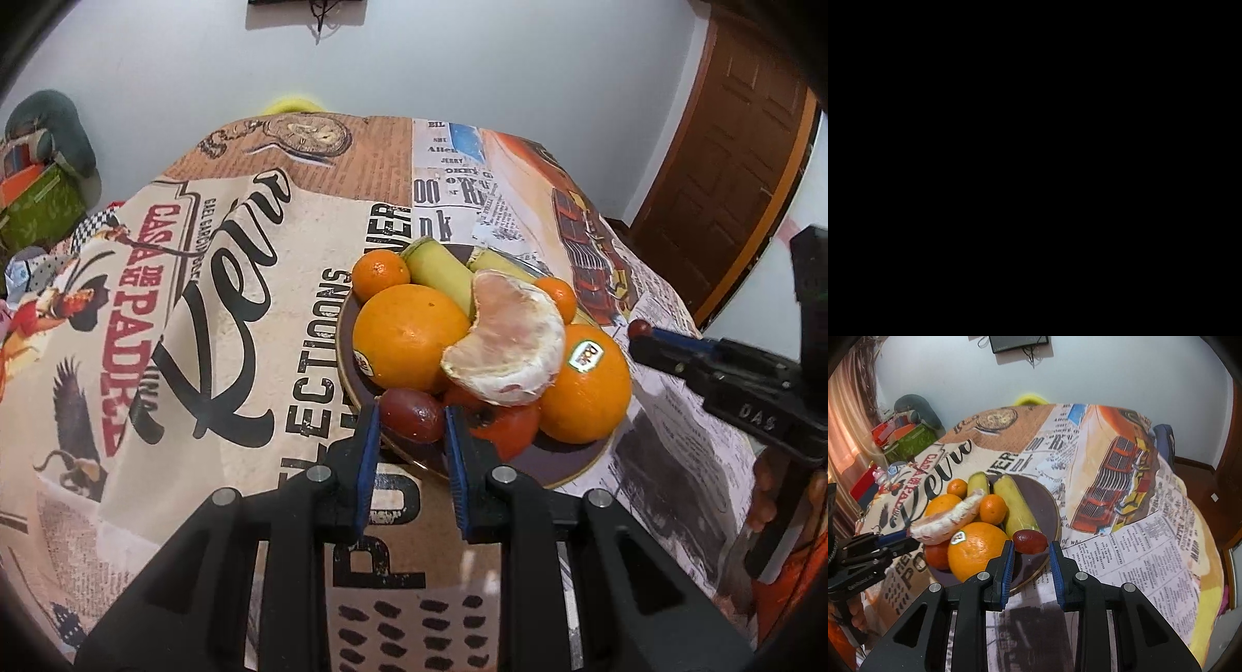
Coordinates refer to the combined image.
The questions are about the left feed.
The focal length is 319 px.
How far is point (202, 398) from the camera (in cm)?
14.5
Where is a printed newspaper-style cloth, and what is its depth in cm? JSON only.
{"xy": [233, 311], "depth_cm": 18.5}
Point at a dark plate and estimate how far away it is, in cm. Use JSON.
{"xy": [570, 460], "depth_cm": 15.0}
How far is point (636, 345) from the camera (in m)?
0.155
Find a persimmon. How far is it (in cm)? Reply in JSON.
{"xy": [508, 429], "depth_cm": 12.8}
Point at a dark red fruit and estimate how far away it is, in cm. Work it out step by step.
Pixel: (412, 422)
Edges: (412, 389), (412, 441)
Apparent size = 441 - 389 = 52 px
True size: about 2.0 cm
Depth = focal length * true size / apparent size = 319 * 2.0 / 52 = 12.3 cm
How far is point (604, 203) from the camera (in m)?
1.667
